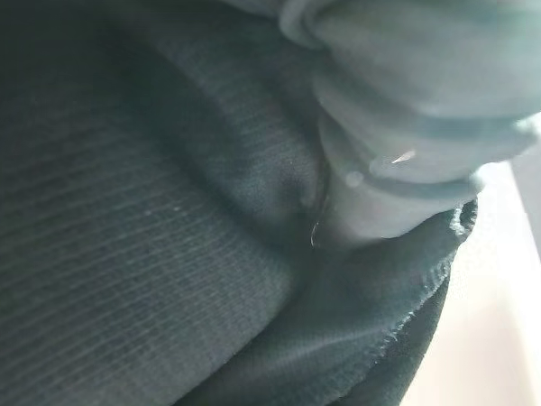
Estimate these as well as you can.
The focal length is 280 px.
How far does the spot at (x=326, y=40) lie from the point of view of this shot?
about 63 millimeters
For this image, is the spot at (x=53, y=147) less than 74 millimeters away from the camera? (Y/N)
Y
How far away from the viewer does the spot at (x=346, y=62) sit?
about 63 millimeters
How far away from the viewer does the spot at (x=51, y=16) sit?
about 51 millimeters
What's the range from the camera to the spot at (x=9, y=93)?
about 47 millimeters
